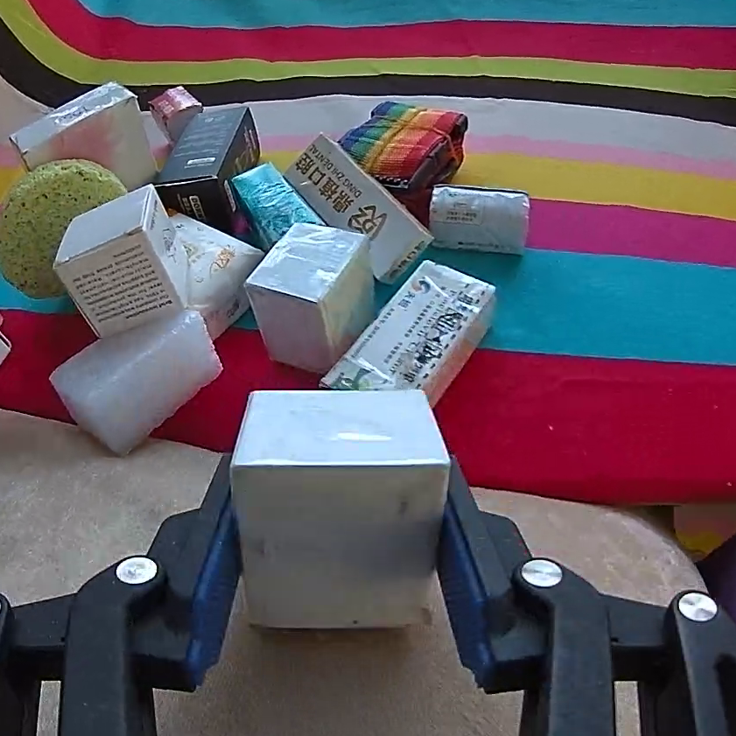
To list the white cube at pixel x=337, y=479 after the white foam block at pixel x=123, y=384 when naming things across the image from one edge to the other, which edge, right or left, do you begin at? Left.
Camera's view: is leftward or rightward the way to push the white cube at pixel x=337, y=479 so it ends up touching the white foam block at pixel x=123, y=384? Leftward.
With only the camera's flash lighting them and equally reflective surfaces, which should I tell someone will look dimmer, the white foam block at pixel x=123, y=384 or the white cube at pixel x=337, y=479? The white foam block.
